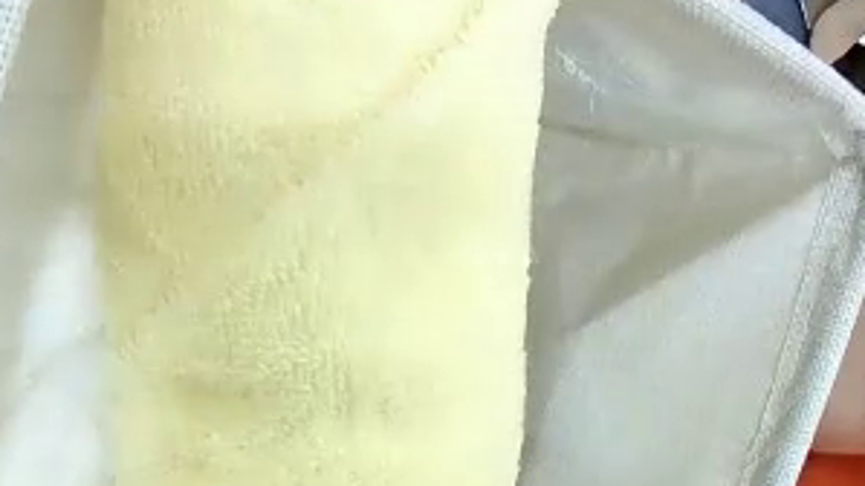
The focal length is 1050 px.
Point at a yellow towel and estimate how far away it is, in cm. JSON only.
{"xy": [302, 412], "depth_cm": 17.3}
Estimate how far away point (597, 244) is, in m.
0.305
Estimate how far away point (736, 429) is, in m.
0.281
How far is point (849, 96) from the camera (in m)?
0.234
